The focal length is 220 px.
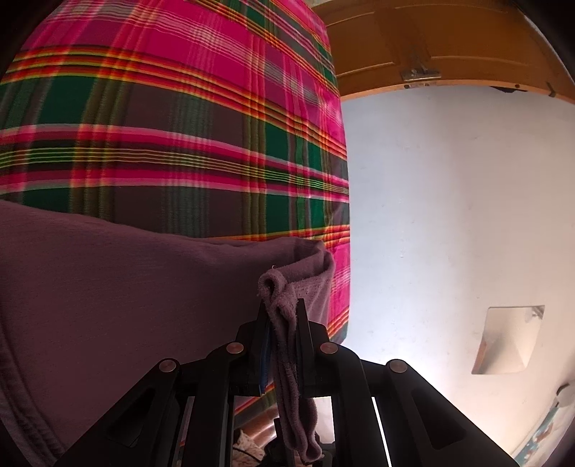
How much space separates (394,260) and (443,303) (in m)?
0.41

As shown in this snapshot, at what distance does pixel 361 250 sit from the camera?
132.4cm

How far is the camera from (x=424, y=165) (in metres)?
1.05

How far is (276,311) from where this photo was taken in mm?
114

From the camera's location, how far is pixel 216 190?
0.618 feet

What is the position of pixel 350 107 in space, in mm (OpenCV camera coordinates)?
(429, -932, 1240)

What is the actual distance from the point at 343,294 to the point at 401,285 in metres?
0.97

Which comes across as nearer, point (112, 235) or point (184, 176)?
point (112, 235)

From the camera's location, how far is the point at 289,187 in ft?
0.90

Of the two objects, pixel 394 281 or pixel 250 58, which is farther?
pixel 394 281

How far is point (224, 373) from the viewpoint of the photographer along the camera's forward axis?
0.07 metres

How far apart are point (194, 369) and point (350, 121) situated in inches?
60.78

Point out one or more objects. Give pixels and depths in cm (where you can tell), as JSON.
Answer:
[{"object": "plaid bedspread", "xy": [173, 119], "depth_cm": 14.5}, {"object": "purple garment", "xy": [119, 287]}]

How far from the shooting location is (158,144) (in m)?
0.14

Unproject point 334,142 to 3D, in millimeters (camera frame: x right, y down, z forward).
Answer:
(90, -194, 377)

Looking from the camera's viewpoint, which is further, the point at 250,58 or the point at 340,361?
the point at 250,58

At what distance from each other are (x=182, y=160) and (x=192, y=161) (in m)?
0.01

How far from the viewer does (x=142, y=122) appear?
4.91 inches
